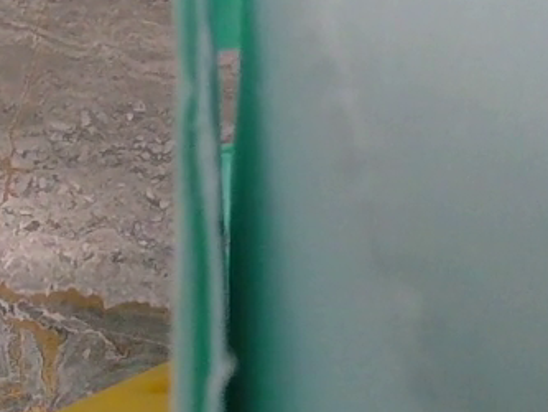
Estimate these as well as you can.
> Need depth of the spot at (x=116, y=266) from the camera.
roughly 16.3 cm
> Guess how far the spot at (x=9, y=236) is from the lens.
roughly 15.3 cm
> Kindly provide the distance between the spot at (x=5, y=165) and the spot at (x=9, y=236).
roughly 1.7 cm
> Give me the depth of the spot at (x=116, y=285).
roughly 16.3 cm
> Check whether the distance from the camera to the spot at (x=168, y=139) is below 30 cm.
yes
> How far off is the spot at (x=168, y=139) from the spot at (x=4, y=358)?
roughly 6.7 cm
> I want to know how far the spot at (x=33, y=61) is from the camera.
roughly 15.1 cm
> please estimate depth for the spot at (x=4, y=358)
roughly 15.5 cm
